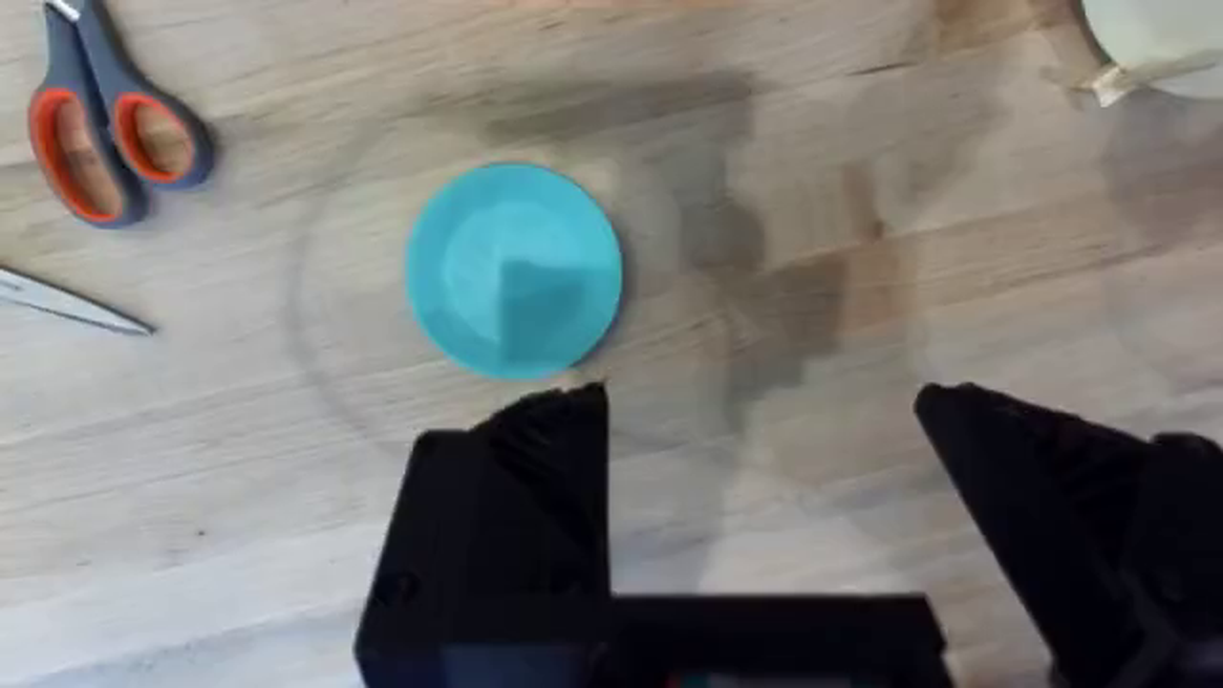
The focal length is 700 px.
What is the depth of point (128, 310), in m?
0.37
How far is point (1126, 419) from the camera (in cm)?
42.5
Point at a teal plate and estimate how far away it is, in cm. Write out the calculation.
Position in the image: (516, 264)
Edges: (438, 194), (591, 347)
Size in the image = sqrt((591 - 438)^2 + (347 - 194)^2) = 216 px
Real size: about 11.3 cm
Distance = focal length * real size / size in the image = 700 * 11.3 / 216 = 36.6 cm
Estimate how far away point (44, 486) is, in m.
0.38
